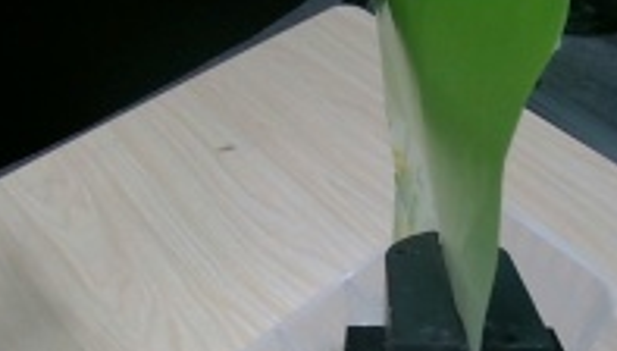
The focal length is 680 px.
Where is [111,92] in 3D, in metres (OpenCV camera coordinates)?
(-0.344, -0.143, 1.269)

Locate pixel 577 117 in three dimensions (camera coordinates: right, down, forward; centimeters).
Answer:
(59.0, -12.8, 145.6)

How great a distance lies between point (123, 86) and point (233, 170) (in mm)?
767

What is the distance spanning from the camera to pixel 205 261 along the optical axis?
0.513m

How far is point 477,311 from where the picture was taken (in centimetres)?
7.9

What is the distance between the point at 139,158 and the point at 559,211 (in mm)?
352

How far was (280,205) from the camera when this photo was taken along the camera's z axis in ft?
1.779

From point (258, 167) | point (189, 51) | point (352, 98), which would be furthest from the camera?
point (189, 51)

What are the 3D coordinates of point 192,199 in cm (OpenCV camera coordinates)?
(-9.2, 2.0, 56.3)

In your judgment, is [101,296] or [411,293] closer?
[411,293]

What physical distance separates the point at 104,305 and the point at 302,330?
0.169m

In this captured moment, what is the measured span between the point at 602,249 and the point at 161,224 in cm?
33.4

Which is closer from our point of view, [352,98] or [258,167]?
[258,167]

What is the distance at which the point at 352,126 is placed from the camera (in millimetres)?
595

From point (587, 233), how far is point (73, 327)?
0.373 metres

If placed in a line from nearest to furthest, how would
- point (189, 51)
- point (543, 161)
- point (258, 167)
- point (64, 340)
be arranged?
point (64, 340) → point (543, 161) → point (258, 167) → point (189, 51)

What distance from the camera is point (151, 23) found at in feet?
4.160

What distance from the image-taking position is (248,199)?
55.1 centimetres

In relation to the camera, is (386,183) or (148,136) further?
(148,136)

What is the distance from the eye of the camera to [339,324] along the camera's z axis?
41.9 centimetres

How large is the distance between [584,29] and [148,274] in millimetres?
1440

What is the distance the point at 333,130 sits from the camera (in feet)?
1.952

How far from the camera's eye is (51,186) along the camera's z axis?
1.964 feet
